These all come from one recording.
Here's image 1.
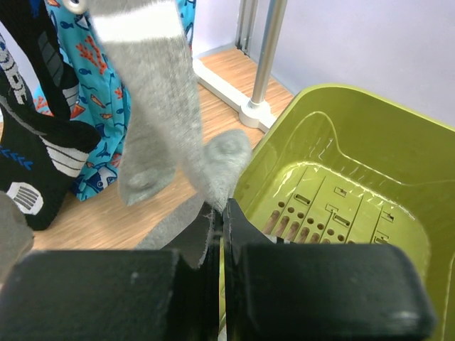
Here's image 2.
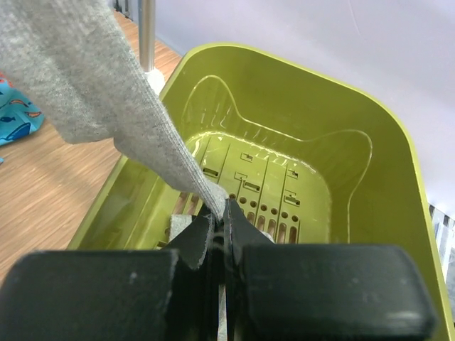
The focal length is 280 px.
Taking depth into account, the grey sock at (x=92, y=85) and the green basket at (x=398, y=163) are 0.316 metres apart.
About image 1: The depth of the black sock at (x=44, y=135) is 0.254 metres.
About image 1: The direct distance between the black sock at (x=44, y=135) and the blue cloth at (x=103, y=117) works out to 0.143 metres.
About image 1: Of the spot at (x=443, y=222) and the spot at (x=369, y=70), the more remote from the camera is the spot at (x=369, y=70).
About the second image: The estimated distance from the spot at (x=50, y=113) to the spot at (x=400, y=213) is 0.310 metres.
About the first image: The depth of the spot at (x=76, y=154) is 0.290 metres.
